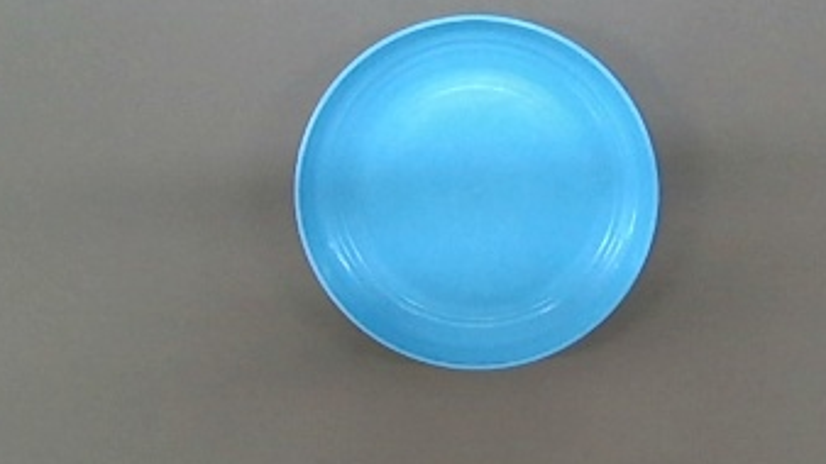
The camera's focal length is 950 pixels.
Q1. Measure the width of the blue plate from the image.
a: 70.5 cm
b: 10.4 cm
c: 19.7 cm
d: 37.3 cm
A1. c

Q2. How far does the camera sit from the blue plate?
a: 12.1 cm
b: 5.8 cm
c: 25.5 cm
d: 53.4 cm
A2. d

